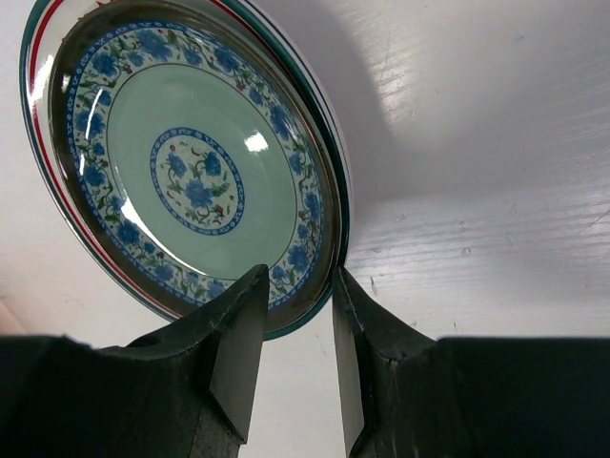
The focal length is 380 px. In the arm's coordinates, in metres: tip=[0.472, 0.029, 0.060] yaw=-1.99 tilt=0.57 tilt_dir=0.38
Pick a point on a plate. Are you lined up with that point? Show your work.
Plate: at (193, 157)
Where the gripper would land: (319, 250)
Gap right in the picture ≈ -0.065 m
Gap up in the picture ≈ 0.033 m
Picture right, in the arm's axes = (cos(yaw), sin(yaw)) = (cos(-1.99), sin(-1.99)) = (-0.407, -0.913)
Picture up, in the arm's axes = (-sin(yaw), cos(yaw)) = (0.913, -0.407)
Move = gap right · picture right + gap up · picture up = -0.065 · (-0.407, -0.913) + 0.033 · (0.913, -0.407) = (0.057, 0.046) m
New position = tip + move = (0.472, 0.029) + (0.057, 0.046) = (0.529, 0.075) m
Distance to move = √(0.057² + 0.046²) = 0.073 m
Lined up (within 0.02 m)? 0.073 ≥ 0.02, so no
